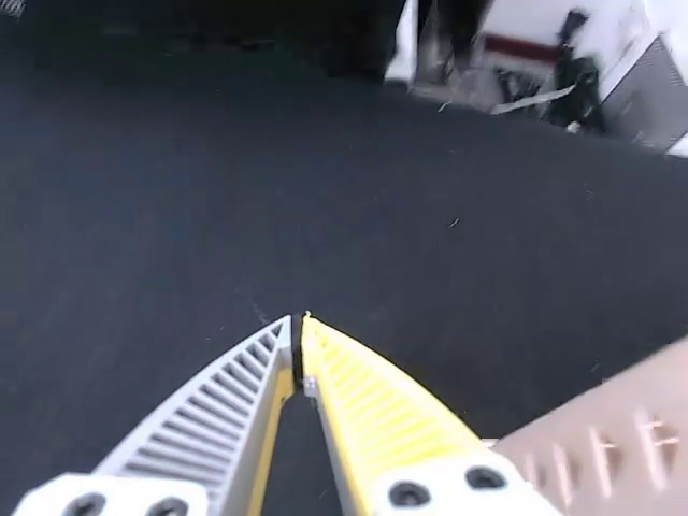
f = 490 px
The photo places point [498, 407] at a depth of 20.6 cm.
The photo places point [367, 138] at a depth of 28.0 cm.
Point [281, 469] appears at a camera distance of 18.3 cm.
Relative to the camera, point [626, 248] sits at a depth of 26.2 cm.
The difference in camera distance, point [316, 105] minus point [45, 160], is 4.5 cm.
Along the camera's viewing axis, point [398, 490] is 7.4 cm out.
